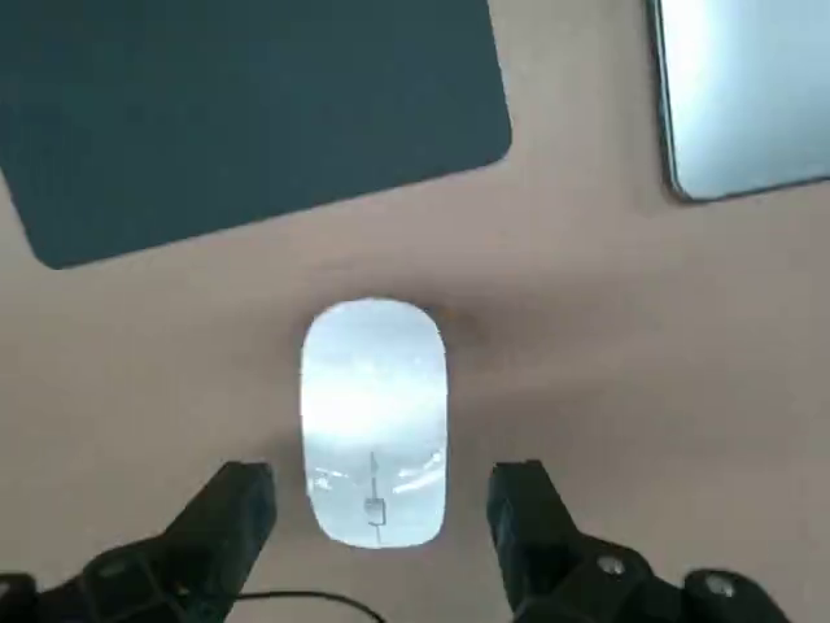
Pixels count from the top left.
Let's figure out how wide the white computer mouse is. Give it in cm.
5.6 centimeters
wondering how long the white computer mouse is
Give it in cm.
10.4 centimeters
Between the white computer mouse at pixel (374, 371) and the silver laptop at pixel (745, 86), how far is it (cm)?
16.9 centimeters
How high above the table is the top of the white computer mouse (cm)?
3.0 centimeters
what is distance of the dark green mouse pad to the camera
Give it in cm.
20.4 centimeters
